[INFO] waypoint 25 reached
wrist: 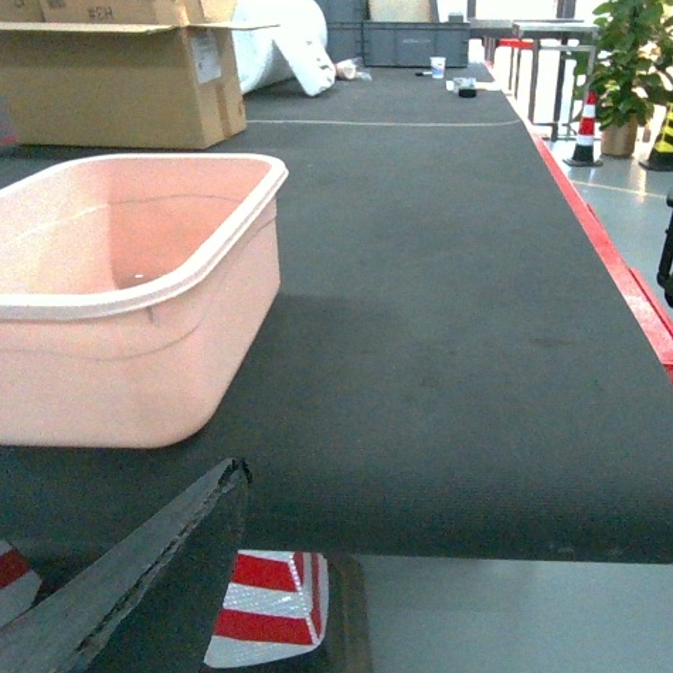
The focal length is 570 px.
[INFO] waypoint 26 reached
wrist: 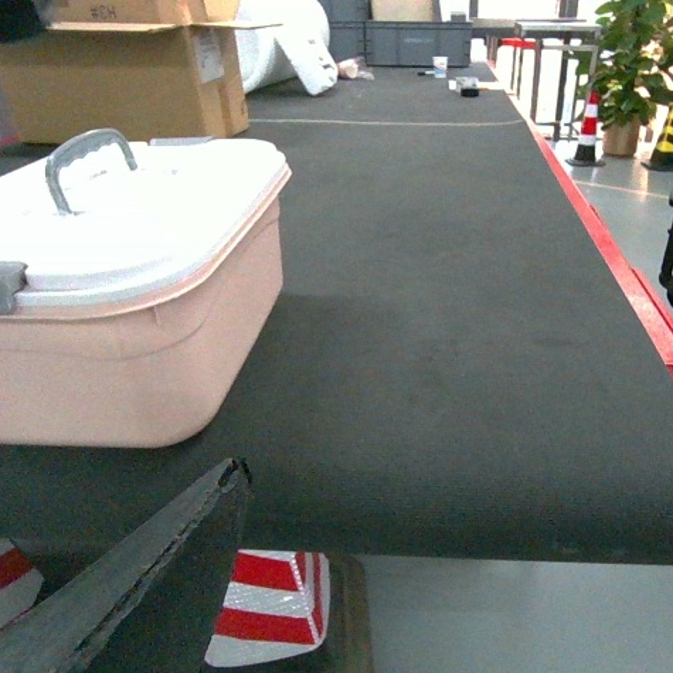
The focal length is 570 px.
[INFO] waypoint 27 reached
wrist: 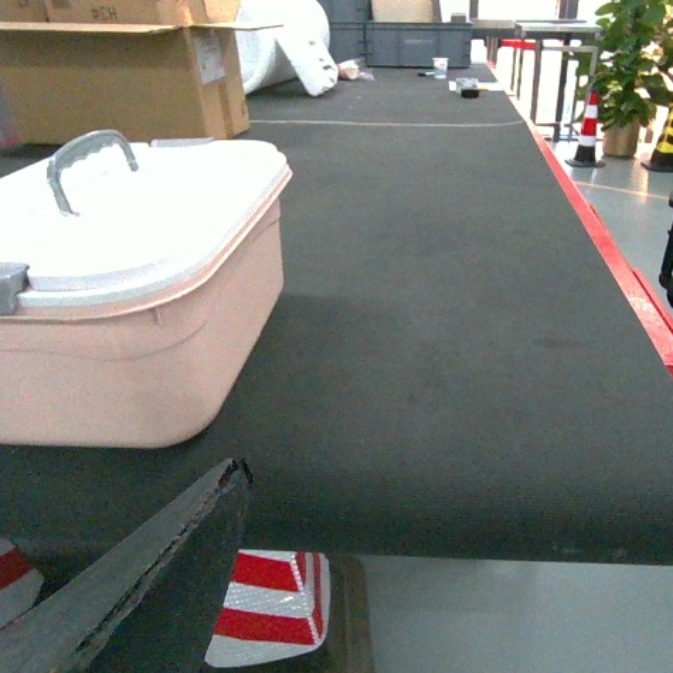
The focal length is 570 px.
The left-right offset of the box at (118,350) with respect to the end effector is 20 centimetres to the left.
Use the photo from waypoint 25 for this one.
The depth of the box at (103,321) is 34 centimetres.
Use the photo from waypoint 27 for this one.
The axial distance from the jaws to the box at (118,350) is 23 centimetres.
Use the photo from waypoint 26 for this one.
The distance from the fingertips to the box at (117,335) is 32 centimetres.
